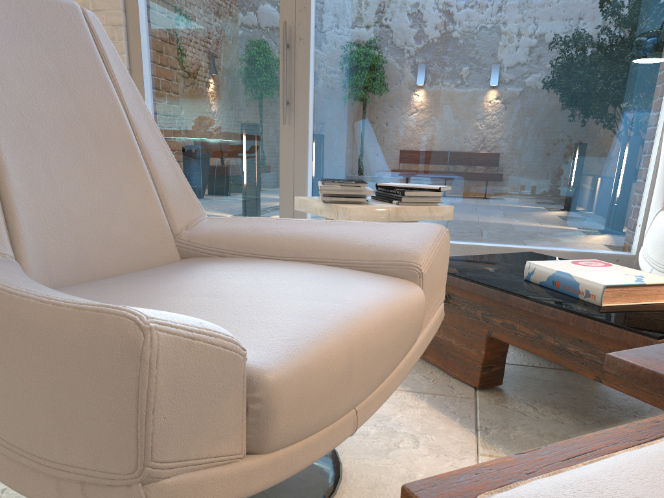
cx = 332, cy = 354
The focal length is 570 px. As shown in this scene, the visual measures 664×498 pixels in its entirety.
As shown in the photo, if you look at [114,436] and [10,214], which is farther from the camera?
[10,214]

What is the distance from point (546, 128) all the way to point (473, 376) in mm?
1879

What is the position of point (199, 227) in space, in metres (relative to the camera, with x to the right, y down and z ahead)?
(-0.34, -0.33, 1.46)

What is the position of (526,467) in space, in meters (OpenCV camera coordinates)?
(0.22, 0.13, 0.64)

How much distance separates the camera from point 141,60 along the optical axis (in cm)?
328

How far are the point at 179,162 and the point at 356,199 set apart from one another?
175 centimetres

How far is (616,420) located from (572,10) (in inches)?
89.1

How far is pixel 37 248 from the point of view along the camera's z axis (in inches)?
44.4

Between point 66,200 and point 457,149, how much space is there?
7.94 ft

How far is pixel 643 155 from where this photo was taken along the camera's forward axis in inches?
115

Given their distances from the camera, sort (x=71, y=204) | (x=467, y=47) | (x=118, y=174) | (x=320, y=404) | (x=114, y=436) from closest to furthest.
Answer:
1. (x=114, y=436)
2. (x=320, y=404)
3. (x=71, y=204)
4. (x=118, y=174)
5. (x=467, y=47)

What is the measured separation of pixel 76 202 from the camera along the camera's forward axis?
1220 millimetres

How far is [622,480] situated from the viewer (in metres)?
0.51

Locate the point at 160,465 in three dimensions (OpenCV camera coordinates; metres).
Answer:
(-0.19, 0.12, 0.62)

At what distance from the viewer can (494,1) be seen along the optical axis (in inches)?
112

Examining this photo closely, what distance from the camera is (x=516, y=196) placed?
10.2ft

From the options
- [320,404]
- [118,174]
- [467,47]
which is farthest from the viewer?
[467,47]

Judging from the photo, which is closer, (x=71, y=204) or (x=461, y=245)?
(x=71, y=204)

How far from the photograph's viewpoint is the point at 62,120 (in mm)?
1216

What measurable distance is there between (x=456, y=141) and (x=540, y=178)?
0.50 m

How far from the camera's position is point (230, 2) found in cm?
313

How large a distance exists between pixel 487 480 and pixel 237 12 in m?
3.32

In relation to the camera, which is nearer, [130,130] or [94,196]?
[94,196]
